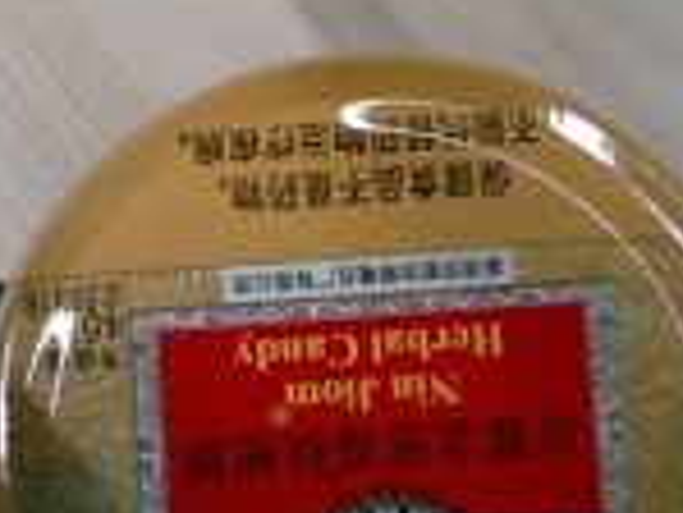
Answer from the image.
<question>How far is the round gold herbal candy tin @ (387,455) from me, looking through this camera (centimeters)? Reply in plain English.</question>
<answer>Looking through the camera, the round gold herbal candy tin @ (387,455) is about 7.3 centimeters away.</answer>
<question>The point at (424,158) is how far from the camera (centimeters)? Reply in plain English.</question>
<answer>The distance from the camera to the point at (424,158) is 7.5 centimeters.</answer>
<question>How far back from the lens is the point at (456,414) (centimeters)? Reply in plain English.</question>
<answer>The depth at the point at (456,414) is 7.4 centimeters.</answer>
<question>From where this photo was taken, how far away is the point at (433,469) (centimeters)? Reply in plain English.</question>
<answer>The estimated depth of the point at (433,469) from the camera is 7.3 centimeters.</answer>
